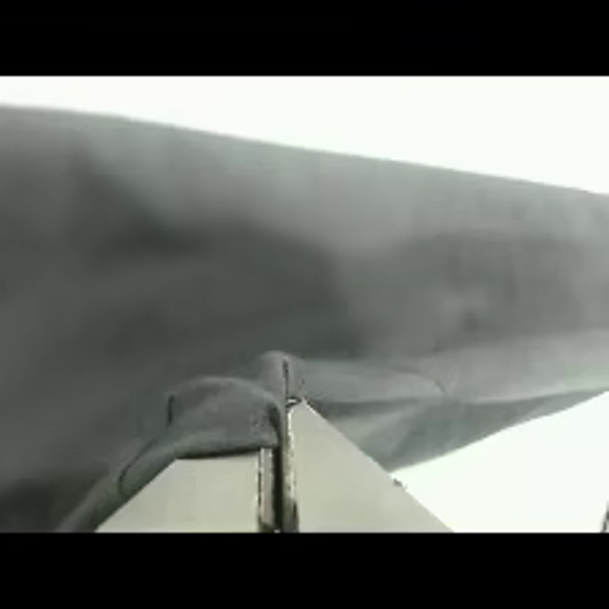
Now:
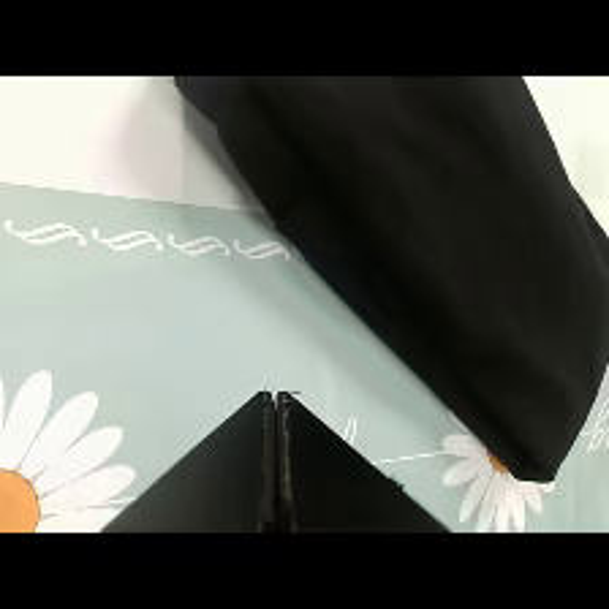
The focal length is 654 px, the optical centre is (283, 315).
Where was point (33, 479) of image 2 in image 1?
out of view
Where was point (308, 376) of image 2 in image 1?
out of view
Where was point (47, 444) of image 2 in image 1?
out of view
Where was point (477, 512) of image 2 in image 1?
out of view
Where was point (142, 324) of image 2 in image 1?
out of view
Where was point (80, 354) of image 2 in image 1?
out of view
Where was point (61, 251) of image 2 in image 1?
out of view
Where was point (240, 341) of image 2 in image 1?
out of view
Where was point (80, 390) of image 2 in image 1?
out of view
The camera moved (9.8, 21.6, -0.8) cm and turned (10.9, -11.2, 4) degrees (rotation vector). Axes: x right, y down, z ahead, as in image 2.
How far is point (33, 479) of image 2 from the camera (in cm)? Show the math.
Same point in image 1: out of view, so can't triangulate
Estimated depth ~ 26.8 cm
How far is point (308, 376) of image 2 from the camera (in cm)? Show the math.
Same point in image 1: out of view, so can't triangulate
Estimated depth ~ 34.5 cm
